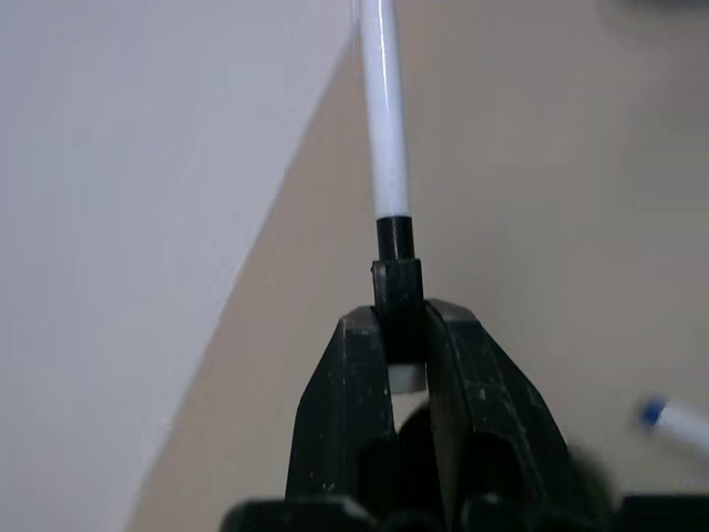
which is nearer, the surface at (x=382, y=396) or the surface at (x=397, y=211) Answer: the surface at (x=382, y=396)
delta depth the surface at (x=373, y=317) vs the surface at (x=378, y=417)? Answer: 0.03 meters
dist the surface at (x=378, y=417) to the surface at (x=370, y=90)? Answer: 0.08 meters
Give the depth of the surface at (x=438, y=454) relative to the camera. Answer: 0.08 meters
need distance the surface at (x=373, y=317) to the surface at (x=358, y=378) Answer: 0.02 meters
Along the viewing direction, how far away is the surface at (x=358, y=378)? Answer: 0.07 meters
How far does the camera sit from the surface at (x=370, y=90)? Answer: 0.10 meters
